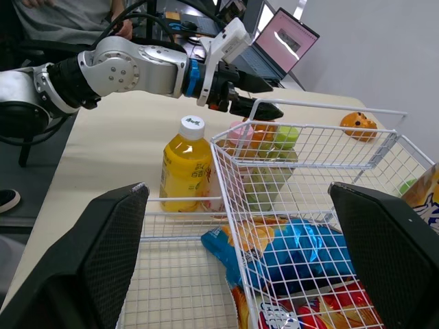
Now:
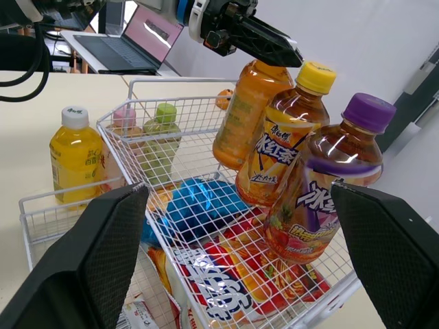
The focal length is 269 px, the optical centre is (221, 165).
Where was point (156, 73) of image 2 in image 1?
[279, 84]
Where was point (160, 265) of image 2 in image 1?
[242, 313]
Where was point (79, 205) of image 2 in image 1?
[176, 216]
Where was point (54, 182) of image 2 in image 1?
[161, 185]
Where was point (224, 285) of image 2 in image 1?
out of view
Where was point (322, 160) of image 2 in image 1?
out of view
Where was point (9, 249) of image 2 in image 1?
hidden
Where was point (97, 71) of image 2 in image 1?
hidden
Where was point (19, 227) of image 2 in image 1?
hidden
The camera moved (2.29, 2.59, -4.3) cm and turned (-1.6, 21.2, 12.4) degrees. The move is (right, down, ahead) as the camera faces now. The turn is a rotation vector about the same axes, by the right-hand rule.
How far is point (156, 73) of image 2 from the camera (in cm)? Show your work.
In image 1: (279, 84)
Lens distortion: small
Corrected for the turn = (279, 84) rotated by (1.6, -21.2, -12.4) degrees = (159, 76)
Shift in x = 159 - 156 = 3 px, too small to triangulate
Estimated depth ~ 96.2 cm
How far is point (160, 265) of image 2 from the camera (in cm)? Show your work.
In image 1: (242, 313)
Lens distortion: small
Corrected for the turn = (242, 313) rotated by (1.6, -21.2, -12.4) degrees = (173, 309)
Shift in y = 309 - 265 = 44 px
Pixels from centre = 309 - 165 = 144 px
Depth = (focal length * move down - pixels from centre * move ahead) / shift = (269 * 2.59 - 144 * (-4.3)) / 44 = (696.71 - (-619.2)) / 44 = 1315.91 / 44 = 29.9 cm
